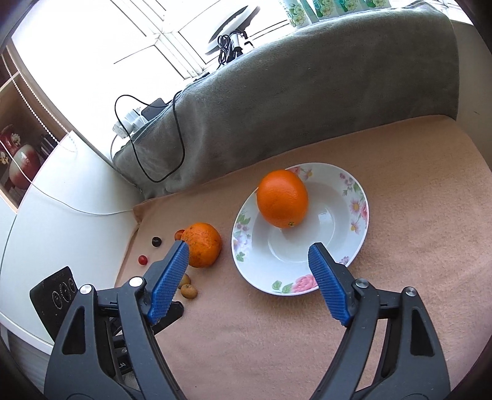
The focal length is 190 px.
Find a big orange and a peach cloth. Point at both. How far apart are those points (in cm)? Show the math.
Big orange: at (282, 200), depth ≈ 21.3 cm
Peach cloth: at (241, 342), depth ≈ 18.0 cm
Difference across the image ≈ 18.0 cm
Depth difference = 21.3 − 18.0 = 3.3 cm
Total distance = √(difference across the image² + depth difference²) = √(18.0² + 3.3²) = 18.3 cm
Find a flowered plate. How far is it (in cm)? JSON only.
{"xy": [270, 256], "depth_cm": 23.4}
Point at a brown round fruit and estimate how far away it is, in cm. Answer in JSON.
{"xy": [188, 290], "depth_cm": 26.0}
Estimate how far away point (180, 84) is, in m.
0.889
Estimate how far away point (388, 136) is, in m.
0.221
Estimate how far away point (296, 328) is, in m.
0.162
